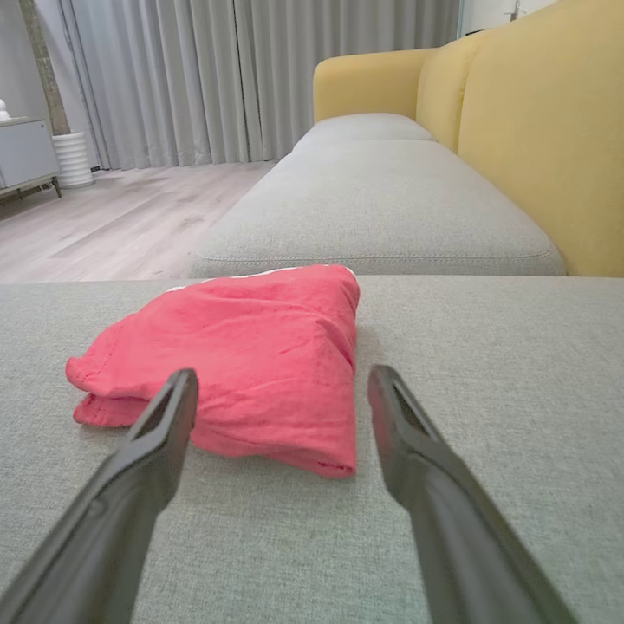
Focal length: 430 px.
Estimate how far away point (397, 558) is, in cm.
17.4
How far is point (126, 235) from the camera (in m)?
1.963
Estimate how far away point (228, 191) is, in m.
2.589
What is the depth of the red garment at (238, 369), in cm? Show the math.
Actual size: about 16.3 cm
Opposite edges: (67, 366), (353, 371)
Apparent size = sqrt((353 - 67)^2 + (371 - 366)^2) = 286 px
Distance from the camera = focal length * actual size / apparent size = 430 * 16.3 / 286 = 24.5 cm
